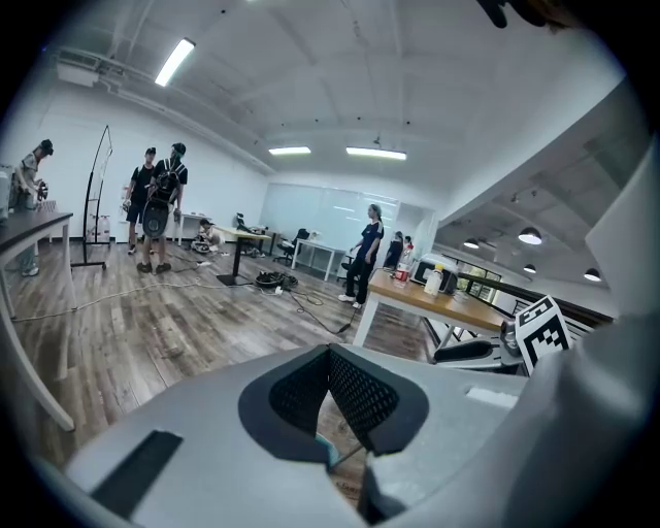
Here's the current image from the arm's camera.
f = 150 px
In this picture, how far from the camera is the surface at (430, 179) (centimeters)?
329.7 cm or so.
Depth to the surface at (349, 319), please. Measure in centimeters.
Depth: 194.4 cm.
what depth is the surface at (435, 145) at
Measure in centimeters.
250.3 cm from the camera.
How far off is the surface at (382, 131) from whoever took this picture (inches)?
Estimated at 105.0 in.
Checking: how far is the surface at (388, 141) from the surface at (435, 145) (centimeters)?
It's about 108.4 cm.
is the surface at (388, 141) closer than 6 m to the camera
Yes.
